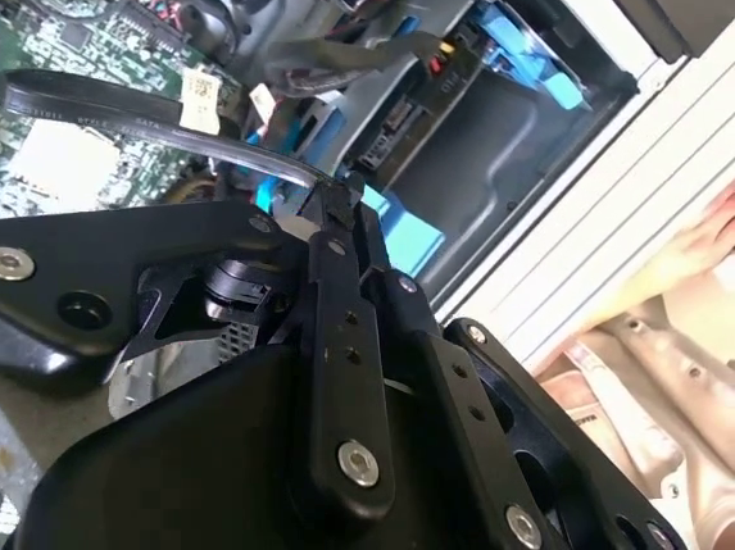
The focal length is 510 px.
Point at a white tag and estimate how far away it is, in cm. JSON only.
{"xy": [200, 87], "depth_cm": 28.2}
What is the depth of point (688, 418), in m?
0.621
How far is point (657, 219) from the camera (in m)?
0.436
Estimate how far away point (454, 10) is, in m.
0.166
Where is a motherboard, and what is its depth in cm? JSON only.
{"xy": [14, 166], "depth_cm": 27.9}
